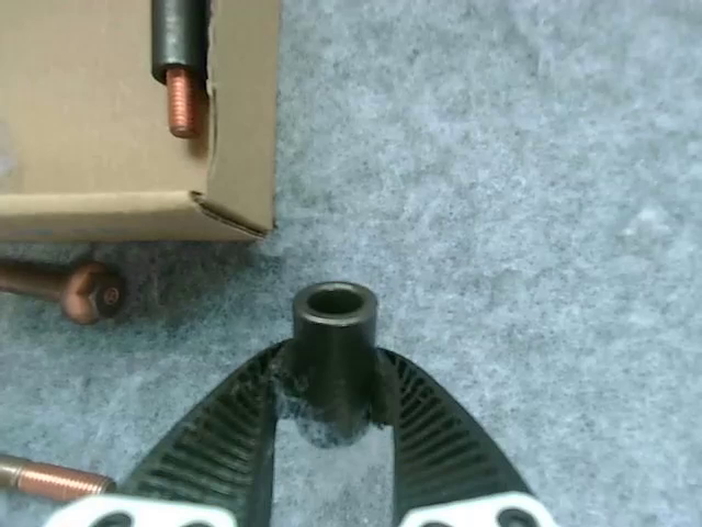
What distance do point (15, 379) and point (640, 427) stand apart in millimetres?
199

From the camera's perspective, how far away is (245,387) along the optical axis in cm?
10.3

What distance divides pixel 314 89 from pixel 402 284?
70 mm

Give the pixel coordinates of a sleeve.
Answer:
(335, 313)

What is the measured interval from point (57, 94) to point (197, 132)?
5.8cm

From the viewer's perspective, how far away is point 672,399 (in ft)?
0.454

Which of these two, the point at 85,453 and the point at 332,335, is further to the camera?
the point at 85,453

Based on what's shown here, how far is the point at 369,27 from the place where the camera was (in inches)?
6.36

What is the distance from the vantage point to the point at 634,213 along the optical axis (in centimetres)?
14.4

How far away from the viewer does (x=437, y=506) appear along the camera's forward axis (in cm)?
7.8

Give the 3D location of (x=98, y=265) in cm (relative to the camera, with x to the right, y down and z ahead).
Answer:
(-8.5, 0.0, 15.9)

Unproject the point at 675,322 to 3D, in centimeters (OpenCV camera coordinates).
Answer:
(8.8, 1.6, 14.0)

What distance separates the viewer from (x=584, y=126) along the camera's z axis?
14.8cm

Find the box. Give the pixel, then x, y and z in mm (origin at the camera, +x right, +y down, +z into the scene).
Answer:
(242, 110), at (-31, -40, 129)

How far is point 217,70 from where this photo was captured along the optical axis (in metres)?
0.112

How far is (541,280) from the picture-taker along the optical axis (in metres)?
0.146

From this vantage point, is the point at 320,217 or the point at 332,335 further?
the point at 320,217

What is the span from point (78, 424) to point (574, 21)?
8.02 inches
